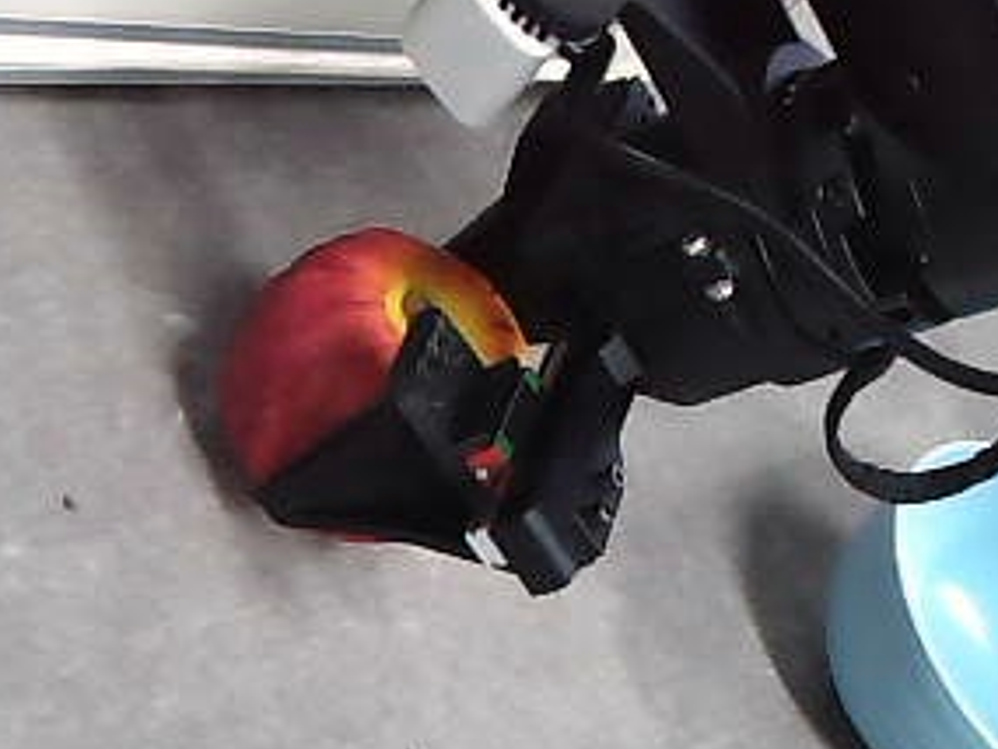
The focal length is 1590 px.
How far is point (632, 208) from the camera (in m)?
0.34
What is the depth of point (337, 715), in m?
0.39
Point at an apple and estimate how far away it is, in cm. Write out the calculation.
Position in the image: (327, 327)
Edge pixels: (222, 397), (481, 273)
Apparent size = sqrt((481 - 222)^2 + (397 - 273)^2) = 287 px
Physical size: about 6.9 cm
Depth = focal length * physical size / apparent size = 1590 * 6.9 / 287 = 38.2 cm
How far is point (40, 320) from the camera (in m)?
0.40
